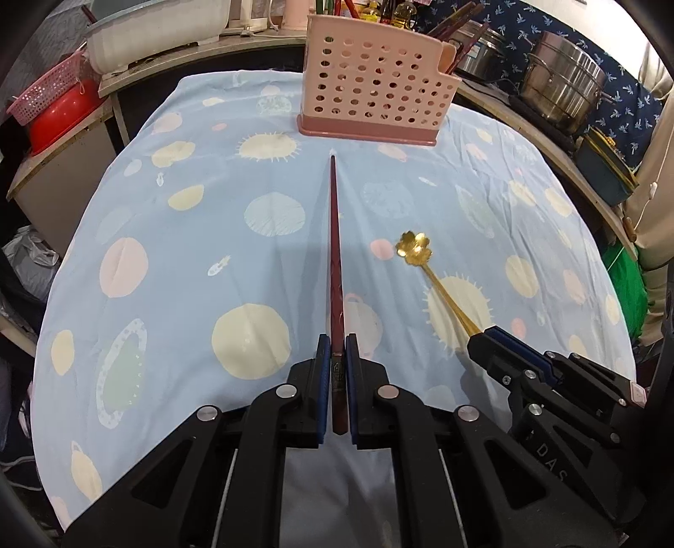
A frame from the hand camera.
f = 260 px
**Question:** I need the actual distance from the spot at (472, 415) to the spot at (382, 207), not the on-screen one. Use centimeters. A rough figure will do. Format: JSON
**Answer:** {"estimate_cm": 18}

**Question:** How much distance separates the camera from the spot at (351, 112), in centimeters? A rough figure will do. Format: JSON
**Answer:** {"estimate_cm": 25}

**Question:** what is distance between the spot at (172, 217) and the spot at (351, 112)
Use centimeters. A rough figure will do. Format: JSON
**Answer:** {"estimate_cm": 22}

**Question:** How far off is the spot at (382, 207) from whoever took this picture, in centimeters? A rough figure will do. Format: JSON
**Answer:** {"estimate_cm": 22}

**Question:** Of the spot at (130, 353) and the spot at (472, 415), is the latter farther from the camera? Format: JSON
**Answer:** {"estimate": false}

